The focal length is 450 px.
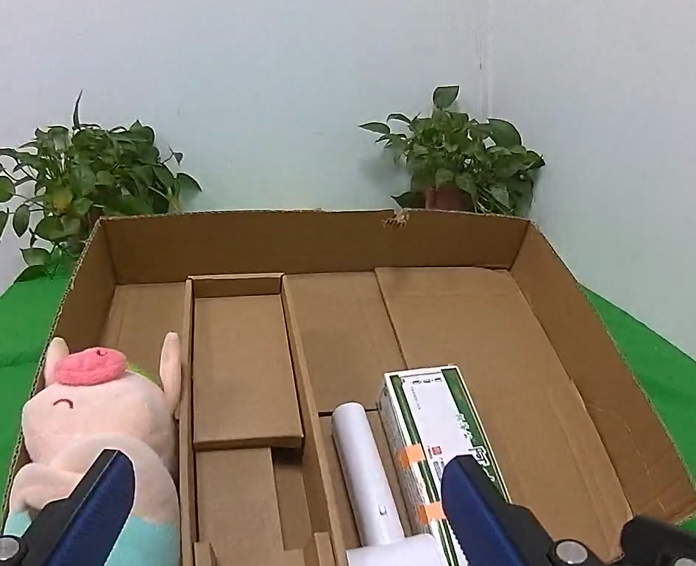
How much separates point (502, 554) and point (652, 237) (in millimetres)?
868

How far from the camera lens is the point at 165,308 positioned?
40.5 centimetres

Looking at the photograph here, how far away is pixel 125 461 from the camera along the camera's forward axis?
0.095 meters

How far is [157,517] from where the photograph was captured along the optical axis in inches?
7.09

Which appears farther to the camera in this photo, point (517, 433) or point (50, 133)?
point (50, 133)

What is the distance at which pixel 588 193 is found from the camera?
905 mm

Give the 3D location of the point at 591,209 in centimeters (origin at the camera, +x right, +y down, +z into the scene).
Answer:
(54.6, -17.4, 90.0)

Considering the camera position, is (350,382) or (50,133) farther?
(50,133)

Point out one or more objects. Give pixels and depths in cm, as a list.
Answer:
- smaller cardboard divider insert [243, 382]: 29.8 cm

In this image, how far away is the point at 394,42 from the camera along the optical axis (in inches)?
46.58

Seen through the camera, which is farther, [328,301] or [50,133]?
[50,133]

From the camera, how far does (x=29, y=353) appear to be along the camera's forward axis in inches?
19.61

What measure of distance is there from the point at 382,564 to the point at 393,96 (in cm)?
124.7

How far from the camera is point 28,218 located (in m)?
0.845

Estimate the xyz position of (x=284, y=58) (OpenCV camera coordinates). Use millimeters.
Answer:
(-157, -626, 1137)

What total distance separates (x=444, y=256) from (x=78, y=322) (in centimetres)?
37.4

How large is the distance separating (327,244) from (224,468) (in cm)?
25.7

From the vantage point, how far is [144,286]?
1.387 ft
